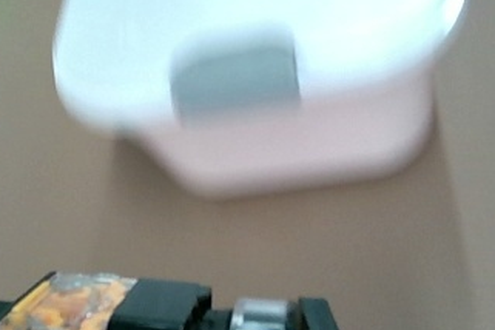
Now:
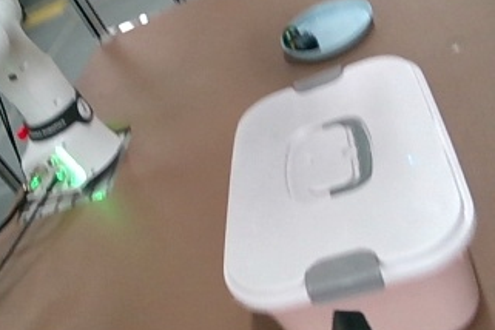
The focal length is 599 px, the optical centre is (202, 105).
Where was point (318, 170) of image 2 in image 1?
out of view
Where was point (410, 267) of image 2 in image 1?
[344, 69]
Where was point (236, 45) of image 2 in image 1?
out of view
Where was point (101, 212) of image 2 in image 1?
out of view
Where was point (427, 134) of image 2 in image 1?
out of view
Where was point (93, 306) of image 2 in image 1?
out of view
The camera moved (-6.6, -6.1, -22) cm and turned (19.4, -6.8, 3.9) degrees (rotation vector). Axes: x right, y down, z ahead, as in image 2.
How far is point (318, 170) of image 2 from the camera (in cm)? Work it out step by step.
Same point in image 1: out of view, so can't triangulate
Depth ~ 61.3 cm
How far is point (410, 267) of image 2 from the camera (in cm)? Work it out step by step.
Same point in image 1: (344, 69)
Lens distortion: small
Without the rotation = (344, 69) rotated by (-19.4, 6.8, -3.9) degrees = (433, 266)
Parallax in x = 433 - 410 = 23 px
Pixels from centre = 433 - 202 = 231 px
Depth = (focal length * move right - pixels from centre * move ahead) / parallax = (599 * (-6.6) - 231 * (-22)) / 23 = (-3953.4 - (-5082)) / 23 = 1128.6 / 23 = 49.1 cm
